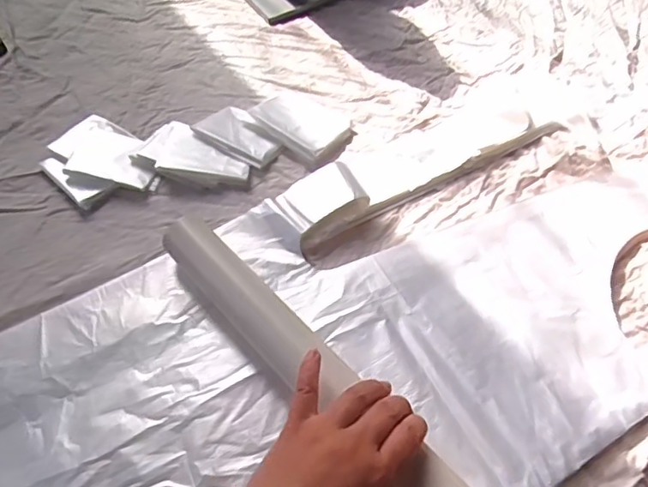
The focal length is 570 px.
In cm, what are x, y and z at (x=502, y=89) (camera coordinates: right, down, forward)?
(18.9, -16.3, 59.9)

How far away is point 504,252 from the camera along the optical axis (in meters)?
0.48

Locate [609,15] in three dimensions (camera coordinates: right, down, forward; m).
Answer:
(0.341, -0.271, 0.674)

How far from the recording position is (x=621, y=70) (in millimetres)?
619

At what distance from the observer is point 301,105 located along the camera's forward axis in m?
0.59

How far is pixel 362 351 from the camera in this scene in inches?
16.91

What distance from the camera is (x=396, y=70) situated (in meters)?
0.64

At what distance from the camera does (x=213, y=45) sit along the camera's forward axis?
0.67 m

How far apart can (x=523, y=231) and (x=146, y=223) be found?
33.6 cm

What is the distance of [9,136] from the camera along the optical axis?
1.927 feet

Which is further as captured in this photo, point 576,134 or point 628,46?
point 628,46

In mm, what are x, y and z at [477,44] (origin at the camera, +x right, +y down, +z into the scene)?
(178, -231, 655)

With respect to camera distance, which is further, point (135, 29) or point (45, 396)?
point (135, 29)

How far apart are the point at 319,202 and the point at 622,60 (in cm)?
39.6

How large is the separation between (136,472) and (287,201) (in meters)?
0.25

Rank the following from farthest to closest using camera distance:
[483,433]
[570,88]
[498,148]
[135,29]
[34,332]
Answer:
1. [135,29]
2. [570,88]
3. [498,148]
4. [34,332]
5. [483,433]

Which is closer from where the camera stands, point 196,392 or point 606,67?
point 196,392

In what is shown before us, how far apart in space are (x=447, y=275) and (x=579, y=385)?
0.12m

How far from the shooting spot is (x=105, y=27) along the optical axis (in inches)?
27.30

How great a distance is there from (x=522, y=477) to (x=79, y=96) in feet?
1.85

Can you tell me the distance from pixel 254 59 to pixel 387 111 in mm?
177

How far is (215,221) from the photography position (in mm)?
516

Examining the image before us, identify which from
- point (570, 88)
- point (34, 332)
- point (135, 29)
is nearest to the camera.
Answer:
point (34, 332)
